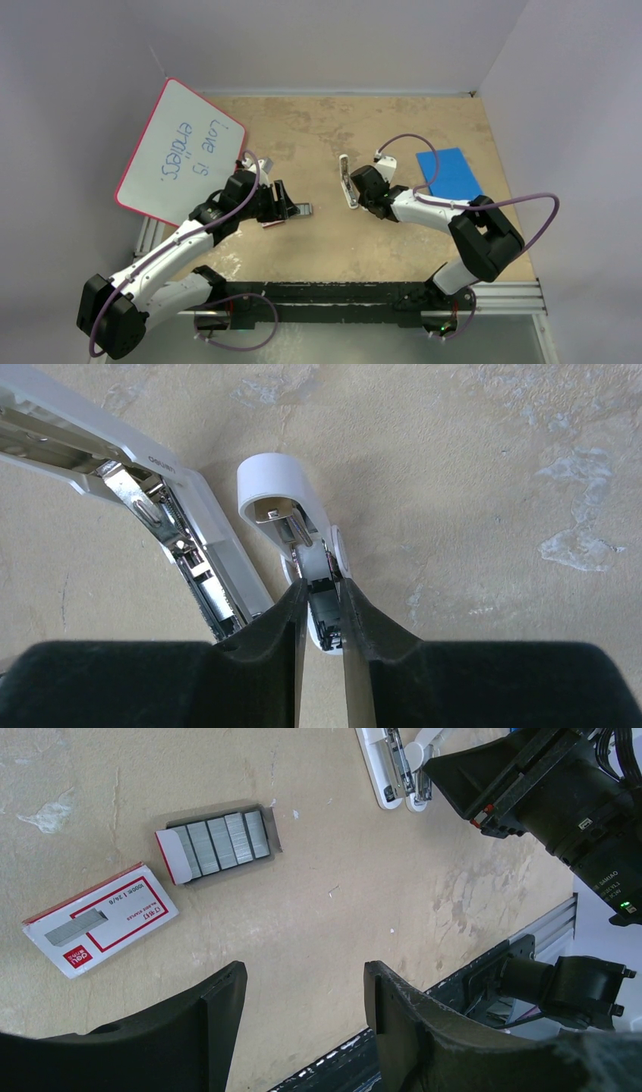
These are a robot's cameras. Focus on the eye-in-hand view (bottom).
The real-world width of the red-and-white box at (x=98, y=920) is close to 0.038 m.
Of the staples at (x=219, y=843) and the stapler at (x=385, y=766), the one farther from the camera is the stapler.
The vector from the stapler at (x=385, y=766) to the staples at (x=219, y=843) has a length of 0.179 m.
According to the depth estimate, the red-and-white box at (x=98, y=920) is 0.185 m from the camera.
